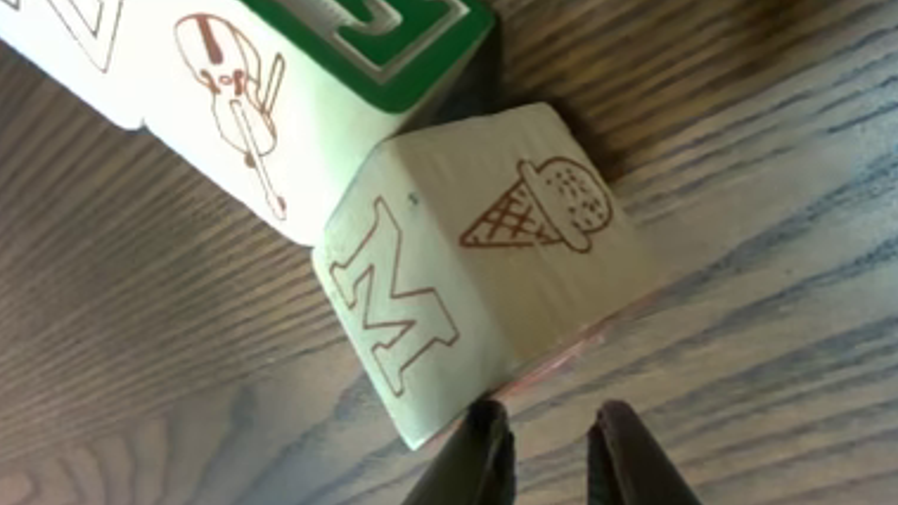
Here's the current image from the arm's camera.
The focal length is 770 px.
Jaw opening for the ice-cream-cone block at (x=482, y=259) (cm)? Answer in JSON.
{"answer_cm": 3.8}

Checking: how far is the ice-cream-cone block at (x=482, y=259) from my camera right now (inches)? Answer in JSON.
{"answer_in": 3.4}

